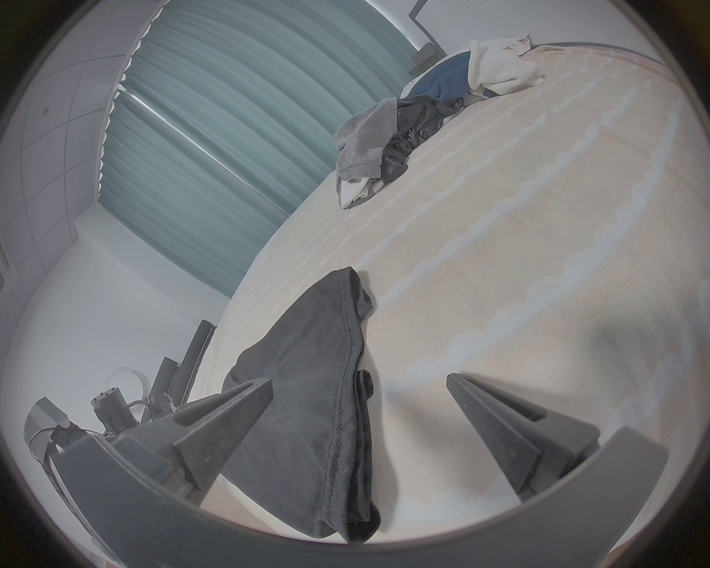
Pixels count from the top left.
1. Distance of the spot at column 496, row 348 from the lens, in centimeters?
That's 8.5cm.
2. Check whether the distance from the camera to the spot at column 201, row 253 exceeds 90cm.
Yes.
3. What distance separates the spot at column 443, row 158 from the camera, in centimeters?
It's 22.9cm away.
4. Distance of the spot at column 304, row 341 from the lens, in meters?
The depth is 0.186m.
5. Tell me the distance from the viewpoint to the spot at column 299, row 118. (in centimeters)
Depth: 110.6cm.
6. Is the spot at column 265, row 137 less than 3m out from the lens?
Yes.
